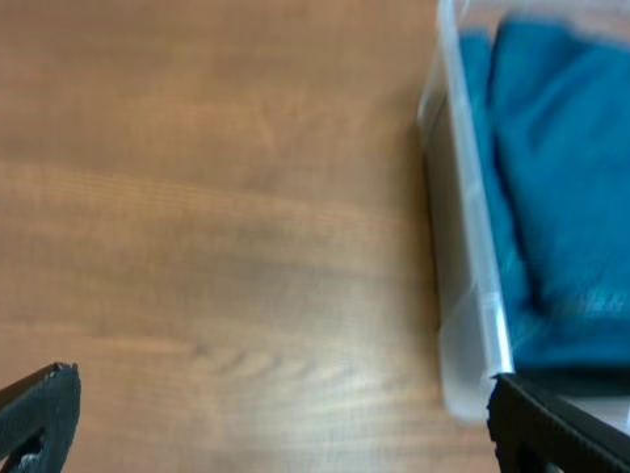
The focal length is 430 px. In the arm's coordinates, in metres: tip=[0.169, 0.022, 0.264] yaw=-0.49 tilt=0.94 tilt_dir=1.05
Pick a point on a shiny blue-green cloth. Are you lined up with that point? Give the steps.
Shiny blue-green cloth: at (588, 125)
Going straight down, the gripper lands at: (268, 439)
Gap right in the picture ≈ 0.248 m
Gap up in the picture ≈ 0.222 m
Picture right, in the arm's axes = (cos(yaw), sin(yaw)) = (cos(-0.49), sin(-0.49)) = (0.882, -0.471)
Picture up, in the arm's axes = (-sin(yaw), cos(yaw)) = (0.471, 0.882)
Move = gap right * picture right + gap up * picture up = 0.248 * (0.882, -0.471) + 0.222 * (0.471, 0.882) = (0.323, 0.079) m
Goal = tip + move = (0.169, 0.022) + (0.323, 0.079) = (0.492, 0.101) m
Length of the move = sqrt(0.323^2 + 0.079^2) = 0.333 m
Lined up (within 0.02 m)? 0.333 >= 0.02, so no
